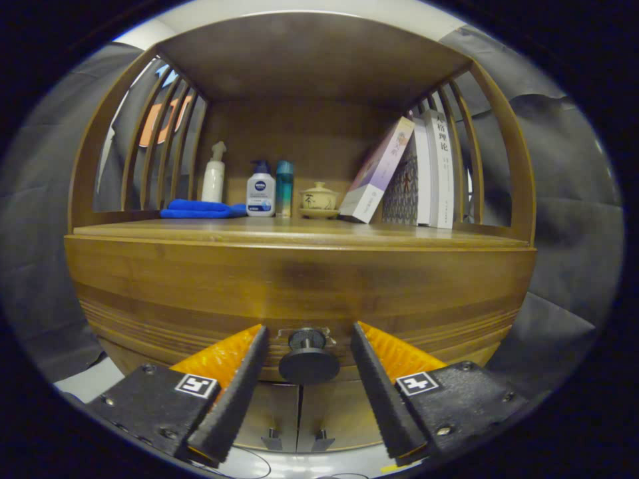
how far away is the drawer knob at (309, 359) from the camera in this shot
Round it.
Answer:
4 inches
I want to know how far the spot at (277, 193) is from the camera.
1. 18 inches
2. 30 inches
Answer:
1.
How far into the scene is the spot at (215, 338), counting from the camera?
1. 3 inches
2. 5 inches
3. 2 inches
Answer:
2.
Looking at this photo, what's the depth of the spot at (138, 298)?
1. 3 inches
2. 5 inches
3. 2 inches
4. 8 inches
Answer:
2.
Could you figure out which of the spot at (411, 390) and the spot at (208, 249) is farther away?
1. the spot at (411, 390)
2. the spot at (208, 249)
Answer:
2.
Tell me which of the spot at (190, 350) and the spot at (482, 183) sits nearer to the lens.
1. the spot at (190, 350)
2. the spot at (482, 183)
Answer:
1.
